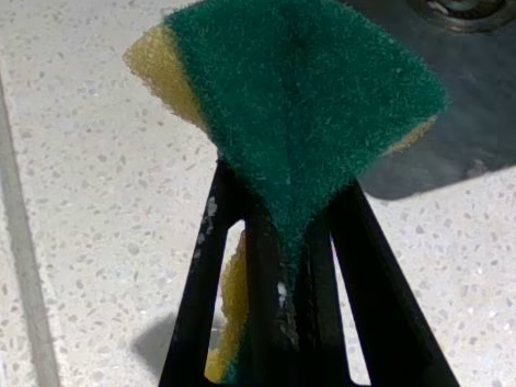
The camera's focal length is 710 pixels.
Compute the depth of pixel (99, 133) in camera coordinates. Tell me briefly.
Pixel (99, 133) lies at roughly 13.9 inches from the camera.
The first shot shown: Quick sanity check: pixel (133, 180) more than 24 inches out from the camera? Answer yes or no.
no
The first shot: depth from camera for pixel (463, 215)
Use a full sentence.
Relative to the camera, pixel (463, 215) sits at a depth of 13.0 inches.
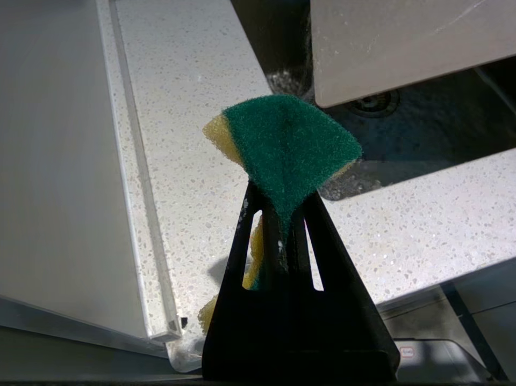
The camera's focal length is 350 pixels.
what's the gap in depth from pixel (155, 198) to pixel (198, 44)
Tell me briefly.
Relative to pixel (155, 198), pixel (198, 44) is further back by 4.2 inches.
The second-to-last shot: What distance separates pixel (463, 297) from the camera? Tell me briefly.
The distance between the lens and pixel (463, 297) is 12.3 inches.
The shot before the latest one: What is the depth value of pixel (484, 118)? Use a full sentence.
Seen from the camera, pixel (484, 118) lies at a depth of 24.7 inches.
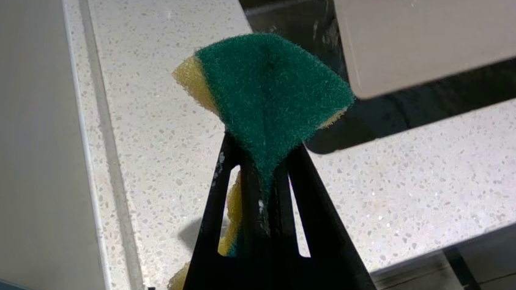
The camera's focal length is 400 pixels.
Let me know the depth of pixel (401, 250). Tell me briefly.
The picture puts pixel (401, 250) at a depth of 11.7 inches.
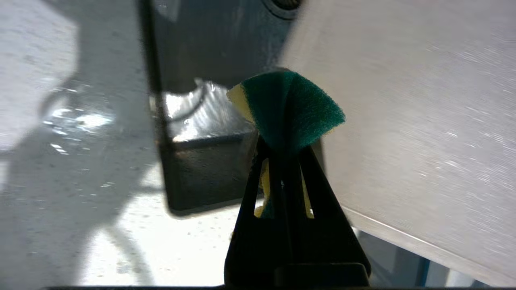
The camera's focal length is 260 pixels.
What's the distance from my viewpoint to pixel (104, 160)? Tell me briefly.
The camera sees pixel (104, 160) at a depth of 9.0 inches.
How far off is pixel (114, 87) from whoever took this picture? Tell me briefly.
The picture puts pixel (114, 87) at a depth of 8.6 inches.
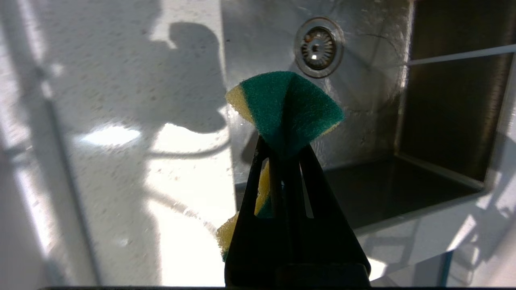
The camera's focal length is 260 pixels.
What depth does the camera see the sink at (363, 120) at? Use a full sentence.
From where the picture was taken, the sink at (363, 120) is about 24.7 inches away.
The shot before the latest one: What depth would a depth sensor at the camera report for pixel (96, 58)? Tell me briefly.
Looking through the camera, pixel (96, 58) is about 8.2 inches away.
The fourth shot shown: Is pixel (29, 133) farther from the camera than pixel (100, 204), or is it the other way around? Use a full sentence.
Measured from the camera, the farther of pixel (29, 133) and pixel (100, 204) is pixel (100, 204).
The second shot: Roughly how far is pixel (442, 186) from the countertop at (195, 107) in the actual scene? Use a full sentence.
The 3D distance between pixel (442, 186) and the countertop at (195, 107) comes to 10.6 inches.
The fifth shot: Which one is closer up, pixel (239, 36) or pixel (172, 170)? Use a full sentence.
Between pixel (239, 36) and pixel (172, 170), the one closer to the camera is pixel (172, 170).
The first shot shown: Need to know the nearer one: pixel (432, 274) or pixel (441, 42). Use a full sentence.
Of pixel (432, 274) and pixel (441, 42), the shallower in depth is pixel (432, 274).
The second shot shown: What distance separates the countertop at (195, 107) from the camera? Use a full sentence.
Measured from the camera, the countertop at (195, 107) is 15.5 inches away.
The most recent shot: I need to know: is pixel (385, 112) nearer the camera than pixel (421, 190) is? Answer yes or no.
no
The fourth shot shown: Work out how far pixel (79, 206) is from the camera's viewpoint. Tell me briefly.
Along the camera's viewing axis, pixel (79, 206) is 9.0 inches out.
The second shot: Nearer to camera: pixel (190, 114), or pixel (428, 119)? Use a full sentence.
Comparing pixel (190, 114) and pixel (428, 119), the smaller distance from the camera belongs to pixel (190, 114).
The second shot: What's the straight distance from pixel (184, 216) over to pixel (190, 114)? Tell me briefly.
The distance from pixel (184, 216) to pixel (190, 114) is 5.0 inches.
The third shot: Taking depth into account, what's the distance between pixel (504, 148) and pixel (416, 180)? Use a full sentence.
In the real scene, pixel (504, 148) and pixel (416, 180) are separated by 3.3 inches, point to point.
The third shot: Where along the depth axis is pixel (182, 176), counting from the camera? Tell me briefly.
The distance from the camera to pixel (182, 176) is 12.7 inches.
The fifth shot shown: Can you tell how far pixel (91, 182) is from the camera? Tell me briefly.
The distance between the lens and pixel (91, 182) is 10.1 inches.
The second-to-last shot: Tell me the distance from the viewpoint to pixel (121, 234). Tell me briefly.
The z-distance from the camera to pixel (121, 234) is 9.8 inches.
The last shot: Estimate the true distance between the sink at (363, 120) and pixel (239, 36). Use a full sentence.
The 3D distance between the sink at (363, 120) and pixel (239, 36) comes to 13.8 inches.
